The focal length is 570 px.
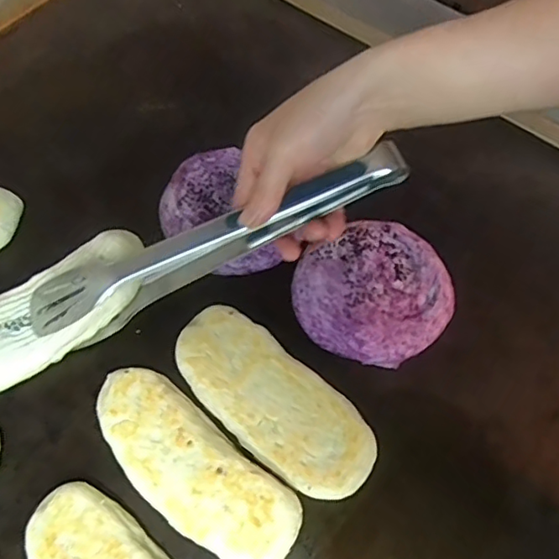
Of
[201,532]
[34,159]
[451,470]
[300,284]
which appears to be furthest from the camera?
[34,159]

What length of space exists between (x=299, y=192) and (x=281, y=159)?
0.04 m

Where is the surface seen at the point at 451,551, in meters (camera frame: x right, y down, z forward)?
(0.108, 0.170, 0.355)

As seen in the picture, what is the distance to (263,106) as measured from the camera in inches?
20.68

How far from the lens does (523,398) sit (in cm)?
40.5

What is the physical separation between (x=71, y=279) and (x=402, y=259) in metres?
0.24

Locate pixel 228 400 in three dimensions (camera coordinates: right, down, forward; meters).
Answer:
(-0.034, 0.081, 0.379)

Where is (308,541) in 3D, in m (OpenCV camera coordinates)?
(0.018, 0.163, 0.353)

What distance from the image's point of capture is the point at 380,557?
351 millimetres

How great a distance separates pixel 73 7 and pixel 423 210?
424 millimetres

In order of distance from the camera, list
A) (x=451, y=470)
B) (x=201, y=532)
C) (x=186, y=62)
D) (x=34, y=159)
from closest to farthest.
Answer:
(x=201, y=532)
(x=451, y=470)
(x=34, y=159)
(x=186, y=62)

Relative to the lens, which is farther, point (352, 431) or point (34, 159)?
point (34, 159)

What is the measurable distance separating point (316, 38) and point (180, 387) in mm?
380

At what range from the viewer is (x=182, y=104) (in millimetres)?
528

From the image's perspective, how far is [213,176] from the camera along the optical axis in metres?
0.46

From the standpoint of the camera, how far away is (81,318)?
38.7 centimetres

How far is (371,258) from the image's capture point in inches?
16.98

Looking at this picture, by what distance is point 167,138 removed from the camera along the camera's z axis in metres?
0.50

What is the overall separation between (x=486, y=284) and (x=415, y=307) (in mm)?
72

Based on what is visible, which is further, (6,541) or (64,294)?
(64,294)

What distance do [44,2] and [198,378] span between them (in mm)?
460

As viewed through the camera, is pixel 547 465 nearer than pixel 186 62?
Yes

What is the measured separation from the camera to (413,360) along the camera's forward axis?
1.362 ft
